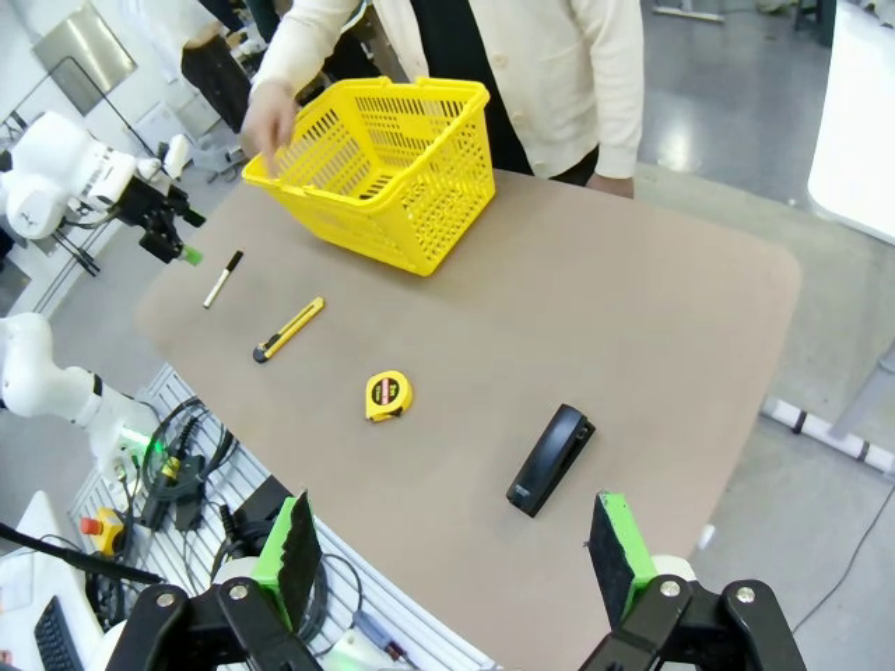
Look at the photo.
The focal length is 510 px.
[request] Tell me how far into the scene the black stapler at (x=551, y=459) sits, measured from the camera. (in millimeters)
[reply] Roughly 488 mm from the viewpoint.
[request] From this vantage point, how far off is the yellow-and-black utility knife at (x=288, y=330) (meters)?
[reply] The depth is 0.775 m.
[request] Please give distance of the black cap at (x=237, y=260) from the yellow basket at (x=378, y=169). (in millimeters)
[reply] 335 mm or so.
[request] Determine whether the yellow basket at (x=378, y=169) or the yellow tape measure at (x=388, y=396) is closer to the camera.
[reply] I'd say the yellow tape measure.
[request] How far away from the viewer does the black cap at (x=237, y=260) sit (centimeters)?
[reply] Its depth is about 95.0 cm.
